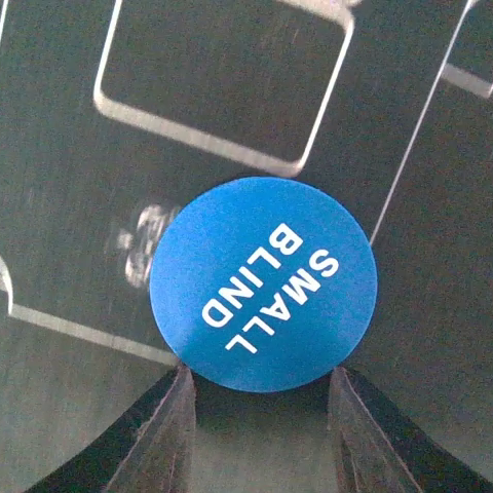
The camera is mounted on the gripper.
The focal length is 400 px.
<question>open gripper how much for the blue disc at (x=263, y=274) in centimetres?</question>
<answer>4.7</answer>
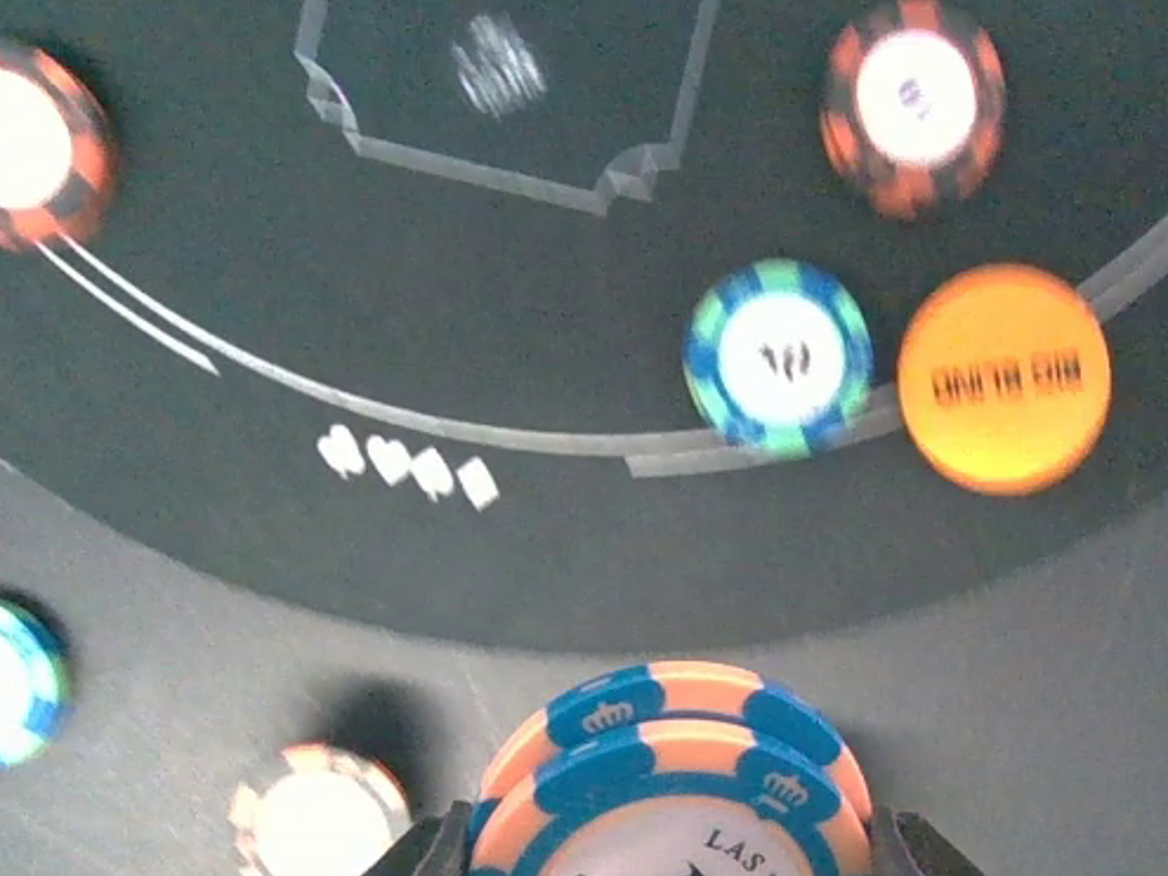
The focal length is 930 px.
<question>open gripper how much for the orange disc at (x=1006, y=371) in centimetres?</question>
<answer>4.9</answer>
